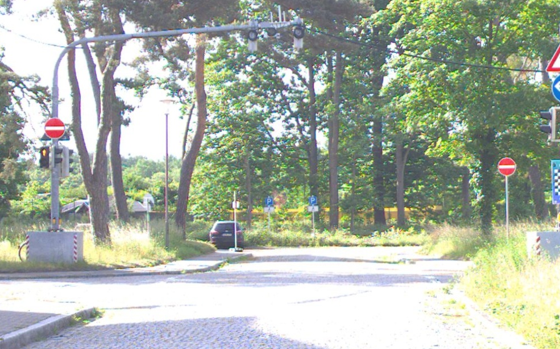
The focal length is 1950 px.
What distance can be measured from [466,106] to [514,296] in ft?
120

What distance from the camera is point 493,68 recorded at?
6605cm

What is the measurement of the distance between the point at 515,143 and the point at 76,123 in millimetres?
19116

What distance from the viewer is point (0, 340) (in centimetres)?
2317

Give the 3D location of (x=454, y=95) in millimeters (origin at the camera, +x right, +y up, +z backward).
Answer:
(6160, 2804, -68654)

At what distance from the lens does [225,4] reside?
60.2 m

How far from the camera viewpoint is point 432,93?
226 feet

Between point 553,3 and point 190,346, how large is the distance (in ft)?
157

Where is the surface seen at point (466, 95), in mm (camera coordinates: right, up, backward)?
(6651, 2830, -69308)

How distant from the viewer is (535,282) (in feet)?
95.1

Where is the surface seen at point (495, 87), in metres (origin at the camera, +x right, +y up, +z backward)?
(7.22, 2.91, -65.20)

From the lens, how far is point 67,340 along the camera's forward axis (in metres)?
25.0

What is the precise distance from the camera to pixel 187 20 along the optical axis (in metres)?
57.5

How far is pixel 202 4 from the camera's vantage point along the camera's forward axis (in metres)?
62.8

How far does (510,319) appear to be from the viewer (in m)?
27.5
